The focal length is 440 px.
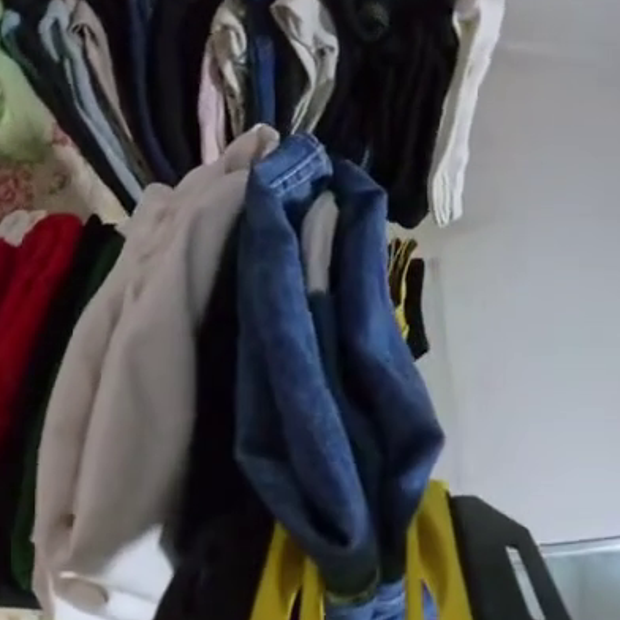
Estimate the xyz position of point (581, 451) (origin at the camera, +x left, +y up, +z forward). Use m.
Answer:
(-0.964, -0.445, 1.330)

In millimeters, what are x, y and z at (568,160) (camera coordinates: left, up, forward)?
(-1030, 710, 1702)

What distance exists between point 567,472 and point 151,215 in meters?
1.568

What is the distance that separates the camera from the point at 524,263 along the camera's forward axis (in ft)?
5.289

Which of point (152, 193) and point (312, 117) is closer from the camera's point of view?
point (152, 193)

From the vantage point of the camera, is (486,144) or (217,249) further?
(486,144)

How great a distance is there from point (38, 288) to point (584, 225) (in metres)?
1.848

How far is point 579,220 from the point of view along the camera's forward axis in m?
1.608

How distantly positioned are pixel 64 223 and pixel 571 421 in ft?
5.242

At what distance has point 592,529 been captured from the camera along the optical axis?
1224 millimetres

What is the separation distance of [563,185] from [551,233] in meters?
0.242

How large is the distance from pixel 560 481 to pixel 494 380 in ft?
1.452

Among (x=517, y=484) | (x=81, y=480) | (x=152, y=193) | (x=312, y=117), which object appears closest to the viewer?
(x=81, y=480)

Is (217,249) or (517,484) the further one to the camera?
(517,484)

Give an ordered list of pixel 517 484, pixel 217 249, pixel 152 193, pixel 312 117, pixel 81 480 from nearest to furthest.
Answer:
1. pixel 81 480
2. pixel 217 249
3. pixel 152 193
4. pixel 312 117
5. pixel 517 484

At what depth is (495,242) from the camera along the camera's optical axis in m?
1.670

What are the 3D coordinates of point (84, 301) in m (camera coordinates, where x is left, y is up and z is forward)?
(0.139, 0.014, 0.268)

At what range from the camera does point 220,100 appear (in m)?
0.477

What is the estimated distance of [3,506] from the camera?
0.600ft

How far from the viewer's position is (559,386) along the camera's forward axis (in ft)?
4.689

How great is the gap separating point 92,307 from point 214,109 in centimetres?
35.5

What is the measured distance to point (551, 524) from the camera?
127.5 centimetres

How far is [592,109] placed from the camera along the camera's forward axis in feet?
5.764
